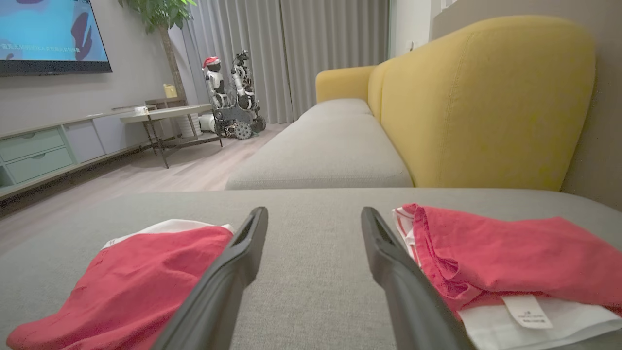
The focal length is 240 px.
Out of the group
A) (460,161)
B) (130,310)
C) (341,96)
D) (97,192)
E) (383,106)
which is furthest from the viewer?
(341,96)

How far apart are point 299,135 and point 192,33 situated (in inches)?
140.08

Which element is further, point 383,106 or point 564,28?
point 383,106

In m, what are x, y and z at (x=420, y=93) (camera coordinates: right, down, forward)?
(0.295, -0.277, 0.652)

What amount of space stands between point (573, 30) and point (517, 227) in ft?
1.57

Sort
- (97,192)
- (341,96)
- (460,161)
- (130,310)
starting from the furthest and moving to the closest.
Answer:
(341,96)
(97,192)
(460,161)
(130,310)

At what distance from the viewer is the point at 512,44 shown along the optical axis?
0.44 m

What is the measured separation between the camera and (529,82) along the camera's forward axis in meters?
0.45

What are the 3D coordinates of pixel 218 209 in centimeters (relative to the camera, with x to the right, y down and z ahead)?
(-17.3, 2.6, 44.6)

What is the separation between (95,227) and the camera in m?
0.44

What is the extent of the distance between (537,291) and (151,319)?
324 mm

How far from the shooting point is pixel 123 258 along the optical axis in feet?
0.84

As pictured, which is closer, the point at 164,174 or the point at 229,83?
the point at 164,174

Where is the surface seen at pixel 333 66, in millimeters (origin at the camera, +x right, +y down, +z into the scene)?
(301, -1781, 3311)

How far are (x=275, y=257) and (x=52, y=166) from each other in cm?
232.5

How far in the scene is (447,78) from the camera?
0.51 meters

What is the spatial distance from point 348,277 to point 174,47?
4.01 metres

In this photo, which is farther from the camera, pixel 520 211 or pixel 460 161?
pixel 460 161

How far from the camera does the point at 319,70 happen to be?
3.37 metres

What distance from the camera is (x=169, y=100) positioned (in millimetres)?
2672

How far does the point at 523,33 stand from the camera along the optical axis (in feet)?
1.44

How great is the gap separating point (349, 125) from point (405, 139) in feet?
1.35

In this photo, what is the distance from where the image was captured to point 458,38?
1.634 feet
